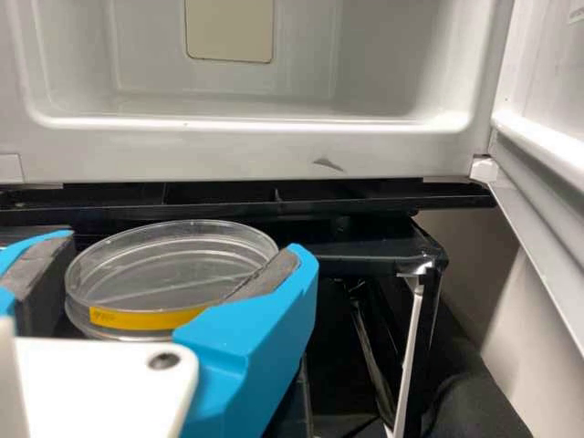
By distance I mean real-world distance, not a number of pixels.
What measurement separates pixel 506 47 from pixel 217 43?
1.085 ft

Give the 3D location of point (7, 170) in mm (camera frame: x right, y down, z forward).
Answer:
(-150, -25, 218)

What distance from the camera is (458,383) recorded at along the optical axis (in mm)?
293

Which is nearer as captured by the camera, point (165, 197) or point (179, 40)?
point (165, 197)

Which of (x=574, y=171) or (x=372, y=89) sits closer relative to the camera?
(x=574, y=171)

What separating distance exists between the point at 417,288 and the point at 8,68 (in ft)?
0.823

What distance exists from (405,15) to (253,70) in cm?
20.3

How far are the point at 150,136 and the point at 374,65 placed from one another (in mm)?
256

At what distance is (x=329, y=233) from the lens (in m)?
0.271

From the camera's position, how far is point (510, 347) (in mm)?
301

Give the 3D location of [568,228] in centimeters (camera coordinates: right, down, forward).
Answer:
(7.5, 0.3, 11.1)

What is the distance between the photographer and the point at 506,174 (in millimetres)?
205

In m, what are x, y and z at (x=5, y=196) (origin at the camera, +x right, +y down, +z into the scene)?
(-0.160, -0.012, 0.230)

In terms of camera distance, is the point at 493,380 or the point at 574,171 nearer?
the point at 574,171

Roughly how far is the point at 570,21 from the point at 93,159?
225 mm

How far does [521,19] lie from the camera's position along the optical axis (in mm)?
218

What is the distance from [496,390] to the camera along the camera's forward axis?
0.957 feet

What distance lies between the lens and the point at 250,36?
473 millimetres

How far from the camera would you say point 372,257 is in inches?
9.67

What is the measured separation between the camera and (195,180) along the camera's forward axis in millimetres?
242

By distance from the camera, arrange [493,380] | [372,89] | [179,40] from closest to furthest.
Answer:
[493,380] → [372,89] → [179,40]

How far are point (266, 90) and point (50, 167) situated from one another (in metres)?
0.321

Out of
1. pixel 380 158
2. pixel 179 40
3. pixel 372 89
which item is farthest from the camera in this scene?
pixel 179 40
